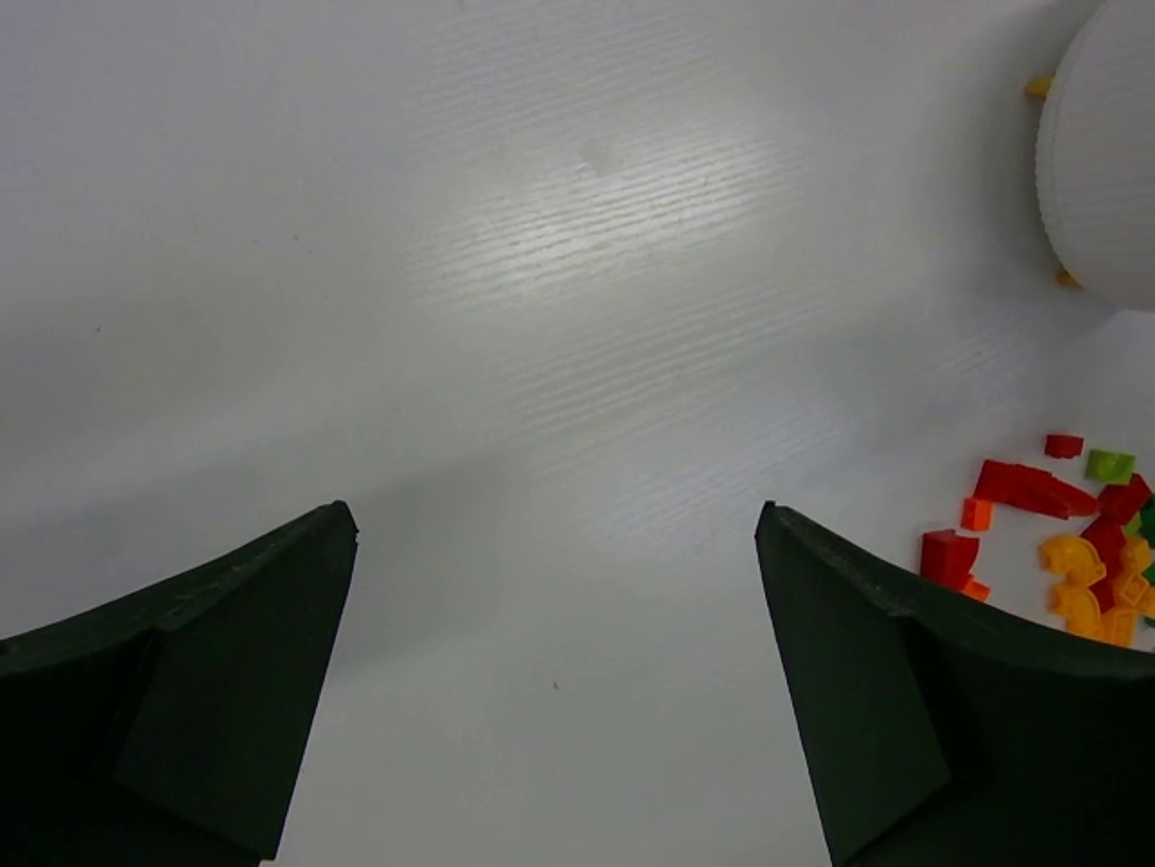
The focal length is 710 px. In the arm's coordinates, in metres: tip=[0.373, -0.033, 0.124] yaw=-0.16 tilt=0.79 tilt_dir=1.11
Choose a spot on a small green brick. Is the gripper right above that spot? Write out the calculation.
Small green brick: pixel (1112, 468)
Where the gripper would land: (474, 447)
Error right in the image: about 0.329 m
Error up in the image: about -0.028 m
Image right, in the arm's axes = (cos(yaw), sin(yaw)) = (cos(-0.16), sin(-0.16)) = (0.987, -0.159)
Image up, in the arm's axes = (-sin(yaw), cos(yaw)) = (0.159, 0.987)
Move = error right * image right + error up * image up = 0.329 * (0.987, -0.159) + (-0.028) * (0.159, 0.987) = (0.320, -0.080) m
Goal = tip + move = (0.373, -0.033) + (0.320, -0.080) = (0.693, -0.113) m
Length of the move = sqrt(0.320^2 + (-0.080)^2) = 0.330 m
Lined up (within 0.02 m)? 0.330 >= 0.02, so no
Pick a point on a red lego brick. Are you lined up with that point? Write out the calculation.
Red lego brick: pixel (948, 551)
Where the gripper would land: (474, 447)
Error right in the image: about 0.217 m
Error up in the image: about -0.059 m
Image right, in the arm's axes = (cos(yaw), sin(yaw)) = (cos(-0.16), sin(-0.16)) = (0.987, -0.159)
Image up, in the arm's axes = (-sin(yaw), cos(yaw)) = (0.159, 0.987)
Move = error right * image right + error up * image up = 0.217 * (0.987, -0.159) + (-0.059) * (0.159, 0.987) = (0.205, -0.093) m
Goal = tip + move = (0.373, -0.033) + (0.205, -0.093) = (0.578, -0.126) m
Length of the move = sqrt(0.205^2 + (-0.093)^2) = 0.225 m
Lined up (within 0.02 m)? 0.225 >= 0.02, so no
